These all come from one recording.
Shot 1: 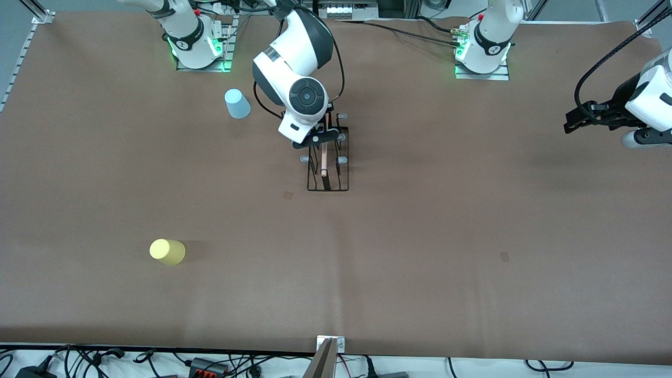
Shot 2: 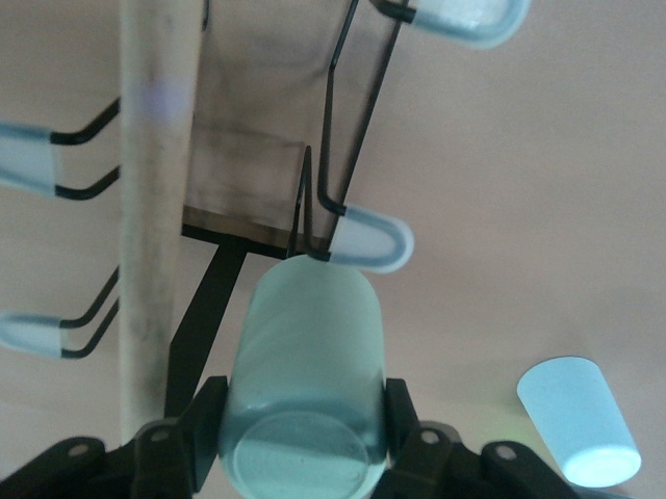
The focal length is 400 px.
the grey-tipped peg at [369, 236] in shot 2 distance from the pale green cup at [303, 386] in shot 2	2.0 in
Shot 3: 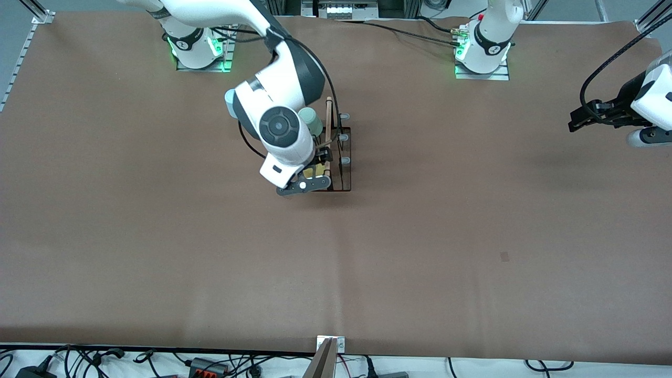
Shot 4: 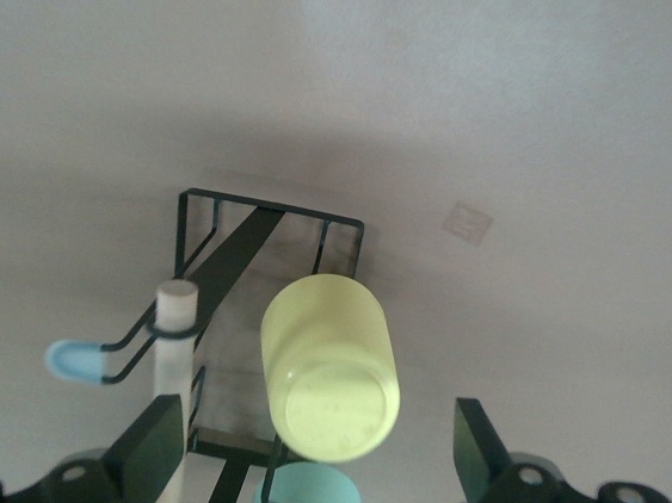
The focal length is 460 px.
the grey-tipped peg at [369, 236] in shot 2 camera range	4.7 in
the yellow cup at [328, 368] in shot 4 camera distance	8.1 in
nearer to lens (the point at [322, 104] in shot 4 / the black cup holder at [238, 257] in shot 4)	The black cup holder at [238, 257] in shot 4
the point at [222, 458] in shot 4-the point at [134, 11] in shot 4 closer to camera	The point at [134, 11] in shot 4
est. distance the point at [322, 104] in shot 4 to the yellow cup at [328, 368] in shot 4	6.9 in
